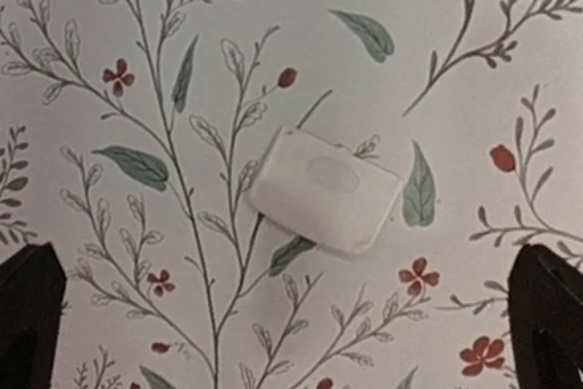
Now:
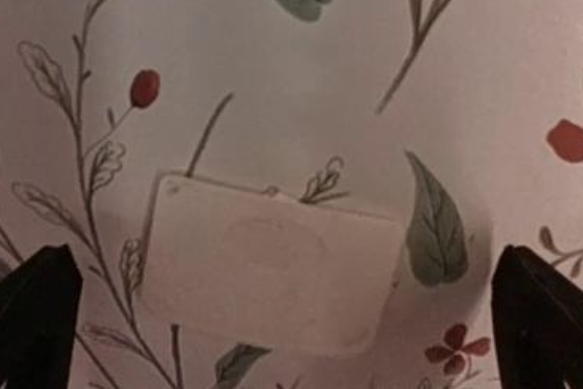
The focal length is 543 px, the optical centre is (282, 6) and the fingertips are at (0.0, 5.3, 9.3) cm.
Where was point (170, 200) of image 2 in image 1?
[285, 139]
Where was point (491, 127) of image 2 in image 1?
[460, 139]
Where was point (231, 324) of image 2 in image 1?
[293, 223]
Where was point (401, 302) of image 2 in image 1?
[391, 231]
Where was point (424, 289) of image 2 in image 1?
[406, 226]
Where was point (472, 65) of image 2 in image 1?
[456, 103]
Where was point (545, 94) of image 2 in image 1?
[493, 127]
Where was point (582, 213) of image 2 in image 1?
[505, 205]
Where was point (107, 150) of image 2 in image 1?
[256, 106]
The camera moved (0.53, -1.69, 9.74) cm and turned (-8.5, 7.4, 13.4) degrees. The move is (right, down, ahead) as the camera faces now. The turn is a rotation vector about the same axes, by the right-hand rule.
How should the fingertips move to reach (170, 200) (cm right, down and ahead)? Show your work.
In image 1: (285, 139)
Lens distortion: large, but it mostly cancels out here
Corrected for the turn = (285, 139) rotated by (8.5, -7.4, -13.4) degrees = (237, 61)
Parallax in y = 61 - 200 = -139 px
Pixels from centre = 61 - 6 = 55 px
Depth = (focal length * move down - pixels from centre * move ahead) / parallax = (543 * (-1.69) - 55 * 9.74) / (-139) = (-917.67 - 535.7) / (-139) = -1453.37 / (-139) = 10.5 cm
Right of the camera ~ -2.3 cm
Down from the camera ~ 4.0 cm
Offset = (right, down, depth) - fingertips = (-2.3, 4.0, 10.5) - (0.0, 5.3, 9.3) = (-2.3, -1.3, 1.2) cm
Between the fingers? no
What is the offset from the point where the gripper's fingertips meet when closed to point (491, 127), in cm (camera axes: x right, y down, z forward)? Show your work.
In image 1: (460, 139)
Lens distortion: large, but it mostly cancels out here
Corrected for the turn = (460, 139) rotated by (8.5, -7.4, -13.4) degrees = (398, 19)
Parallax in y = 19 - 127 = -108 px
Pixels from centre = 19 - 6 = 13 px
Depth = (focal length * move down - pixels from centre * move ahead) / parallax = (543 * (-1.69) - 13 * 9.74) / (-108) = (-917.67 - 126.62) / (-108) = -1044.29 / (-108) = 9.7 cm
Right of the camera ~ 4.0 cm
Down from the camera ~ 2.3 cm
Offset = (right, down, depth) - fingertips = (4.0, 2.3, 9.7) - (0.0, 5.3, 9.3) = (4.0, -3.0, 0.4) cm
Between the fingers? no
